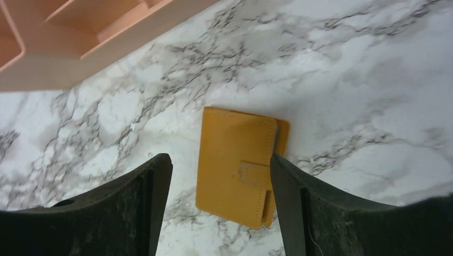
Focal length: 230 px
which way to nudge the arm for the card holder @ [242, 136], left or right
right
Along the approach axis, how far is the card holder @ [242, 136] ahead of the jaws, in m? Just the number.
0.043
